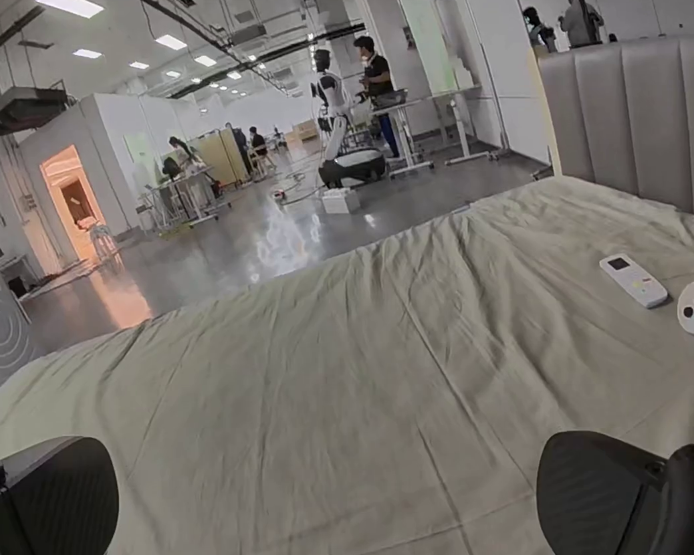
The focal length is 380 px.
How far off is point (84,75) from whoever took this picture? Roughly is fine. 5.6 m
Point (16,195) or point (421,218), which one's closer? point (421,218)
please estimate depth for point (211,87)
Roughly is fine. 6.6 m
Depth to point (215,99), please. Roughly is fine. 6.7 m
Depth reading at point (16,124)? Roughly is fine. 4.7 m
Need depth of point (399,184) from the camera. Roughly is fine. 3.6 m
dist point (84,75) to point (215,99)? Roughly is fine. 2.9 m
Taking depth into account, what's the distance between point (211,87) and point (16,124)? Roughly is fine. 3.9 m
